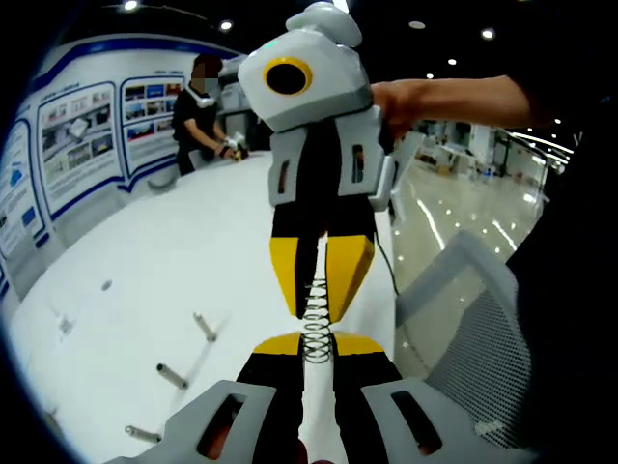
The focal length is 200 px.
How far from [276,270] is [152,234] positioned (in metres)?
0.589

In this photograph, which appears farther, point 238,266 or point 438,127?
point 438,127

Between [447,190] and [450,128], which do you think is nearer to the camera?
[447,190]

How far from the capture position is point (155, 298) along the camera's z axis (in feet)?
0.946

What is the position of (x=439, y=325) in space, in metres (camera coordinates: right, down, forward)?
(0.172, 0.119, 0.219)

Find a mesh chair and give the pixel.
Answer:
(483, 330)

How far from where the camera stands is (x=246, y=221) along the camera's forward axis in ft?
1.755

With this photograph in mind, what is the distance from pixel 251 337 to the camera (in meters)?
0.250

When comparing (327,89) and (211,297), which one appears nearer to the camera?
(327,89)

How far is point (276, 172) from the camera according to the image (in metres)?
0.133

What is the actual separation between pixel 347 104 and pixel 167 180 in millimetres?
1105

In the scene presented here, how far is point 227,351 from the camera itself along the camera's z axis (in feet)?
0.748

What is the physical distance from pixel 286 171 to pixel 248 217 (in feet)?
1.489

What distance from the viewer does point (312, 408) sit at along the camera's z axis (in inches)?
6.65

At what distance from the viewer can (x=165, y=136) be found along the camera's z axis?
1.726 metres

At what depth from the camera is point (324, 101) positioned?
0.103 metres

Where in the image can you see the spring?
(316,324)

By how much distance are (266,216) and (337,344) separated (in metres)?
0.510

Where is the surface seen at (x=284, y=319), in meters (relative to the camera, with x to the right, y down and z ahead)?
(-0.041, 0.120, 0.280)
